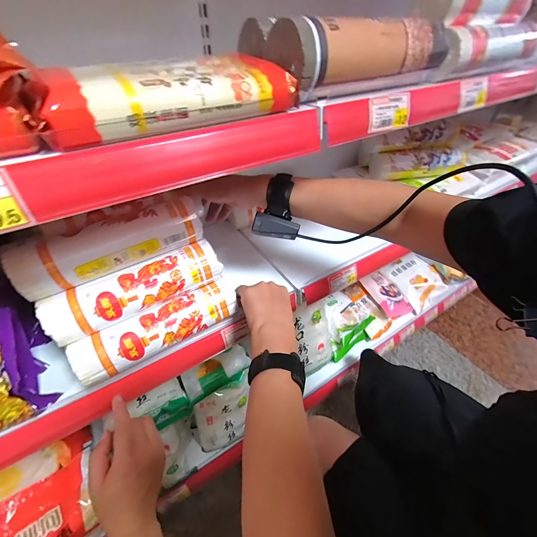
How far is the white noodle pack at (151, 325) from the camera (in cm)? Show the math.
Edge pixels: (71, 369), (235, 296)
Actual size ≈ 25.3 cm
Apparent size = √((235 - 71)² + (369 - 296)²) = 180 px
Focal length ≈ 280 px
Depth = focal length · actual size / apparent size = 280 · 25.3 / 180 = 39.4 cm
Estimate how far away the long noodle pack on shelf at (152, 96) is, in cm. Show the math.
Edge pixels: (41, 111), (298, 89)
Actual size ≈ 23.3 cm
Apparent size = √((298 - 41)² + (111 - 89)²) = 258 px
Depth = focal length · actual size / apparent size = 280 · 23.3 / 258 = 25.3 cm
